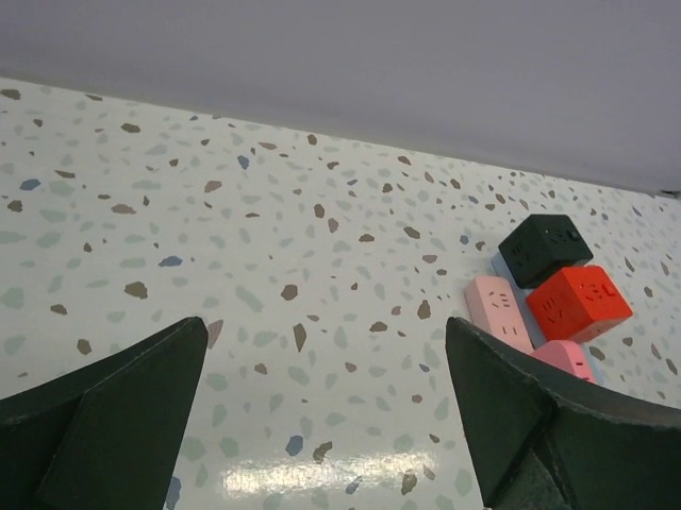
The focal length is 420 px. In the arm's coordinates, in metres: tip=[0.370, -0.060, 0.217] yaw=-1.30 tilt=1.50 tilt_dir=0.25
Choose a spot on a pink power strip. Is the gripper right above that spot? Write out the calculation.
Pink power strip: at (493, 307)
Where the gripper would land: (254, 455)
Error right in the image: about 0.220 m
Error up in the image: about 0.149 m
Image right, in the arm's axes = (cos(yaw), sin(yaw)) = (cos(-1.30), sin(-1.30)) = (0.267, -0.964)
Image up, in the arm's axes = (-sin(yaw), cos(yaw)) = (0.964, 0.267)
Move = error right * image right + error up * image up = 0.220 * (0.267, -0.964) + 0.149 * (0.964, 0.267) = (0.202, -0.172) m
Target = tip + move = (0.370, -0.060) + (0.202, -0.172) = (0.572, -0.232) m
Distance to move = sqrt(0.202^2 + (-0.172)^2) = 0.265 m
Lined up (within 0.02 m)? 0.265 >= 0.02, so no
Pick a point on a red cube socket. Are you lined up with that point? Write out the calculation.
Red cube socket: at (578, 303)
Where the gripper would land: (254, 455)
Error right in the image: about 0.272 m
Error up in the image: about 0.130 m
Image right, in the arm's axes = (cos(yaw), sin(yaw)) = (cos(-1.30), sin(-1.30)) = (0.267, -0.964)
Image up, in the arm's axes = (-sin(yaw), cos(yaw)) = (0.964, 0.267)
Move = error right * image right + error up * image up = 0.272 * (0.267, -0.964) + 0.130 * (0.964, 0.267) = (0.198, -0.227) m
Target = tip + move = (0.370, -0.060) + (0.198, -0.227) = (0.568, -0.287) m
Distance to move = sqrt(0.198^2 + (-0.227)^2) = 0.301 m
Lined up (within 0.02 m)? 0.301 >= 0.02, so no
